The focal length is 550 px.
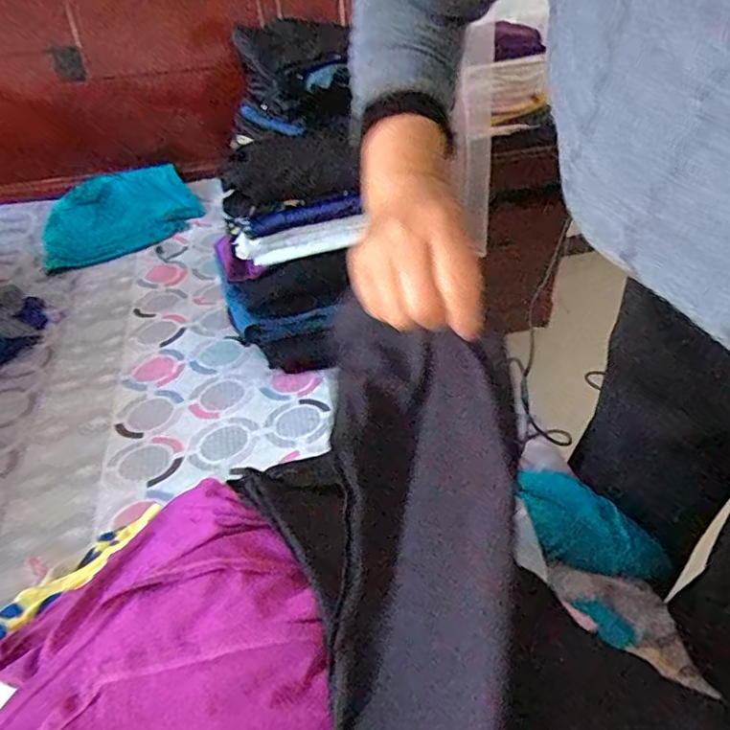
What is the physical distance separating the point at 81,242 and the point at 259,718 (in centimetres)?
112.9

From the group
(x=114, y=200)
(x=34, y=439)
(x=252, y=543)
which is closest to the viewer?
(x=252, y=543)

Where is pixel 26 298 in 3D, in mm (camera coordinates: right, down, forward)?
(-682, -134, 1115)

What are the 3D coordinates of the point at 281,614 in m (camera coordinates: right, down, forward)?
(-0.070, 0.209, 0.464)

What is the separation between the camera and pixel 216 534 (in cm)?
53.5

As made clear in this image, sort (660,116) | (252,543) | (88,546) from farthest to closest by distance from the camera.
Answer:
(88,546), (252,543), (660,116)

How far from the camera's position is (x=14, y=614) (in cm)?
54.2

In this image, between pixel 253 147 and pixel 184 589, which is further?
pixel 253 147

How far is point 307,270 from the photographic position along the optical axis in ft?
2.789

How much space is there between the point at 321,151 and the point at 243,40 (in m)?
0.326

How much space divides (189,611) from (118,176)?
1163mm

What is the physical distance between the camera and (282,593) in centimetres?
48.5

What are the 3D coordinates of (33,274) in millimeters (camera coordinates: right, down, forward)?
(-716, -195, 1195)

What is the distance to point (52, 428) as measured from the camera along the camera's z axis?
83.9 centimetres

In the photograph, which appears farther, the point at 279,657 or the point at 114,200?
the point at 114,200

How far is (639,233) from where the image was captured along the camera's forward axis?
0.755 feet

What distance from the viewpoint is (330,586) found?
493 mm

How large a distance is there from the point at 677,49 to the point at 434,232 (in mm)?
132

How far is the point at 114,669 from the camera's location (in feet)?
1.454

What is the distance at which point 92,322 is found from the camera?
41.34 inches

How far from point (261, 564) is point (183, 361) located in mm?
508

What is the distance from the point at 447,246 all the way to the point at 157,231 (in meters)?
1.128

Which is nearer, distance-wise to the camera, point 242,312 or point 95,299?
point 242,312
